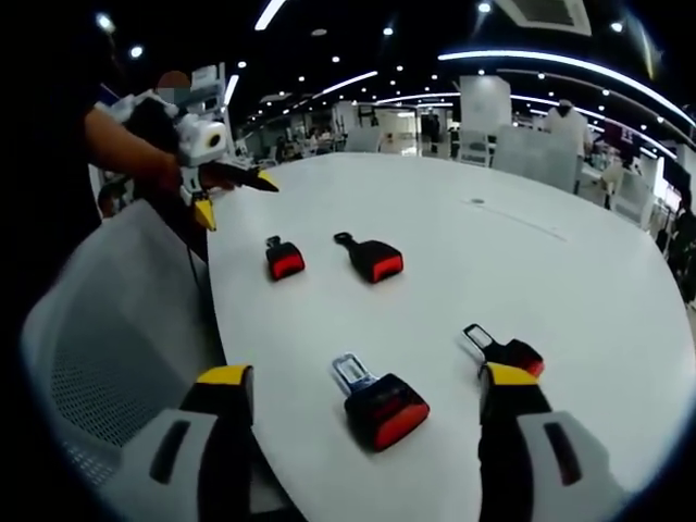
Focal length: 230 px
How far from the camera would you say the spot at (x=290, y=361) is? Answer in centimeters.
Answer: about 20.4 centimeters
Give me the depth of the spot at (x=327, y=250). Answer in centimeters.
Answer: about 37.5 centimeters
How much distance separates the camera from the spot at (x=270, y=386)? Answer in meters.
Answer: about 0.181 meters
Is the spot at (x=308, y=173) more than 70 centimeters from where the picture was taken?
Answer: yes
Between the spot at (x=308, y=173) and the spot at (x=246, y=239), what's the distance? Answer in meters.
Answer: about 0.714 meters
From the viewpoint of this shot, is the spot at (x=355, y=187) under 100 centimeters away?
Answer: yes
